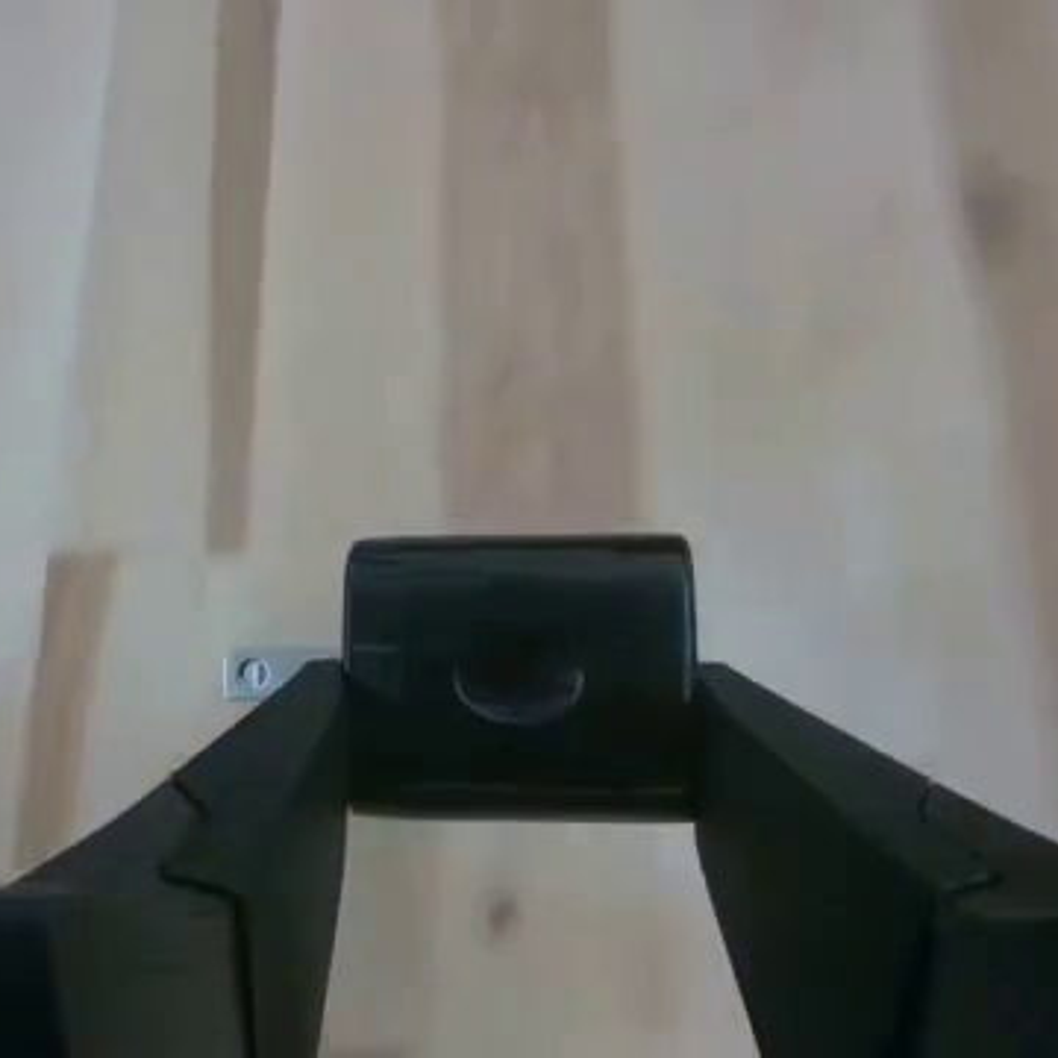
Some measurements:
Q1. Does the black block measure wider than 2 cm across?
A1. Yes

